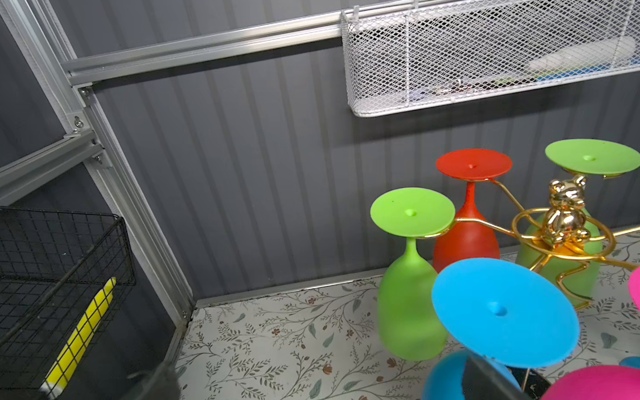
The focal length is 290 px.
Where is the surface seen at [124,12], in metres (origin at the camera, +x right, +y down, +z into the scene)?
(-0.285, -0.255, 0.434)

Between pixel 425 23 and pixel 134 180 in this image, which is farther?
pixel 134 180

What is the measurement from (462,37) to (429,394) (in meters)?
0.382

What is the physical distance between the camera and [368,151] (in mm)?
549

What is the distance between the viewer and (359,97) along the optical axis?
0.391 meters

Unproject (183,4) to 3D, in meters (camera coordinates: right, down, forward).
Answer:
(-0.198, -0.265, 0.433)

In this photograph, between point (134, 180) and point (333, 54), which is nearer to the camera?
point (333, 54)

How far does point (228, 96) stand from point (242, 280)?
38.2 cm

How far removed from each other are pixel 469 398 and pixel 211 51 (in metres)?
0.486

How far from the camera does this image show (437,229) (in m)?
0.250

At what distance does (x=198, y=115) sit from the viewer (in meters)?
0.504

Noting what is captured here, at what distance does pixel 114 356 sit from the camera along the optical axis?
475 mm

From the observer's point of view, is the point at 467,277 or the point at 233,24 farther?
the point at 233,24

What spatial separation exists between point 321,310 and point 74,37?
1.929 feet

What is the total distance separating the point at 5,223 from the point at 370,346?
1.739ft

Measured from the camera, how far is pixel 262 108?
1.655 feet

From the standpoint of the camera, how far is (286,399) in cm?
44.8

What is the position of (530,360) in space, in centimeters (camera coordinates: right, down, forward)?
(10.8, 7.7, 14.6)

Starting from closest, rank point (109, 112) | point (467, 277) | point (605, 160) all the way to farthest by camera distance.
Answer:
1. point (467, 277)
2. point (605, 160)
3. point (109, 112)

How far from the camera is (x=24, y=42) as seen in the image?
1.334ft

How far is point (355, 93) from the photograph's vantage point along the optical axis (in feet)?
1.305

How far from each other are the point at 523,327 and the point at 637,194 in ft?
2.414

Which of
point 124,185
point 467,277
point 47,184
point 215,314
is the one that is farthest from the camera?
point 215,314
